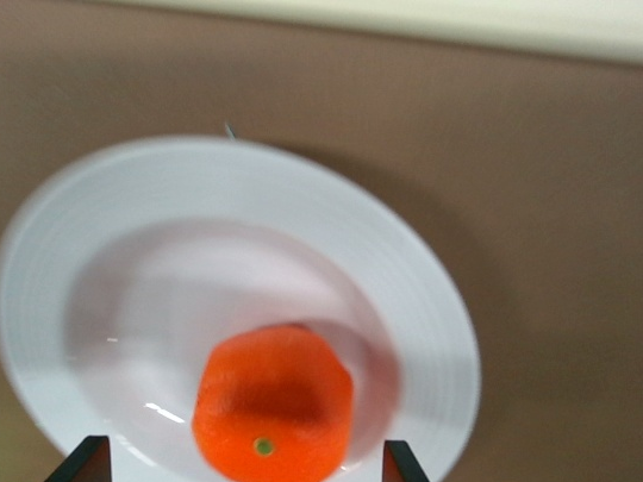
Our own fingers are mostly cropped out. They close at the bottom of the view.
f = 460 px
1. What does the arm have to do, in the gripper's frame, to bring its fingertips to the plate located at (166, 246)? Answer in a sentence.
It needs 3.6 cm left, 7.8 cm up and 3.7 cm forward.
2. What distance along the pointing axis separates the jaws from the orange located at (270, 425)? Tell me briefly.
Close to 1.6 cm.
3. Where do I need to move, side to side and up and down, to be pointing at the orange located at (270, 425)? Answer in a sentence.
I'd say 0.8 cm right and 0.8 cm up.
